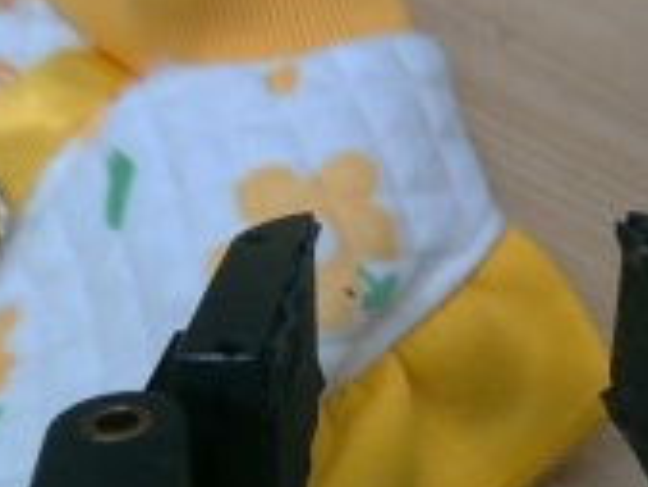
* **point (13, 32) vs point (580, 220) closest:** point (580, 220)
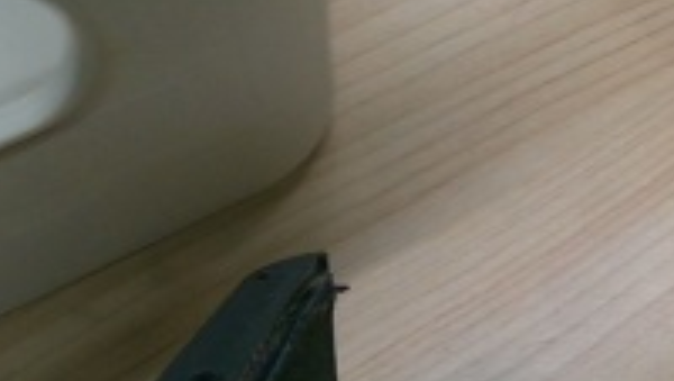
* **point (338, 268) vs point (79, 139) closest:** point (79, 139)
